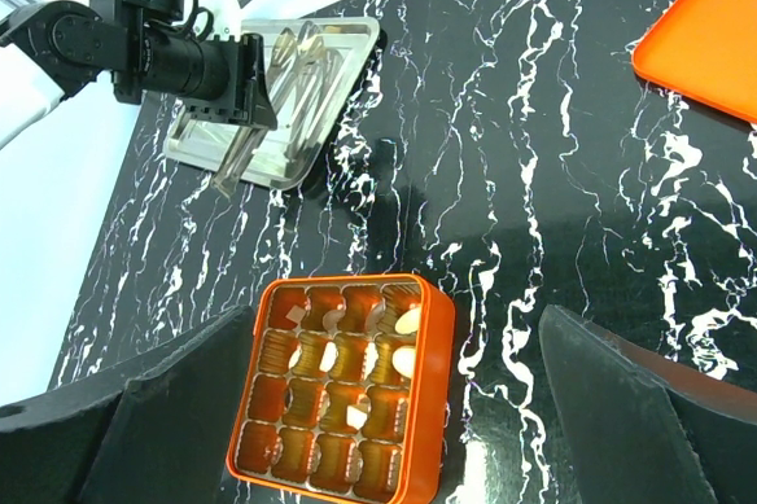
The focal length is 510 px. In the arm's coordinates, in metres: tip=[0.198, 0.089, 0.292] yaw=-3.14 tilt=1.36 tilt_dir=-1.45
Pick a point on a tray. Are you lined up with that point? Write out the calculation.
Tray: pixel (727, 47)
Going straight down, the gripper lands at: (593, 426)
Gap right in the picture ≈ 0.158 m
Gap up in the picture ≈ 0.288 m
Picture right, in the arm's axes = (cos(yaw), sin(yaw)) = (cos(-3.14), sin(-3.14)) = (-1.000, -0.002)
Picture up, in the arm's axes = (-sin(yaw), cos(yaw)) = (0.002, -1.000)
Move = gap right · picture right + gap up · picture up = 0.158 · (-1.000, -0.002) + 0.288 · (0.002, -1.000) = (-0.157, -0.288) m
Goal = tip + move = (0.198, 0.089) + (-0.157, -0.288) = (0.041, -0.199) m
Length of the move = √((-0.157)² + (-0.288)²) = 0.328 m
Lined up (within 0.02 m)? 0.328 ≥ 0.02, so no
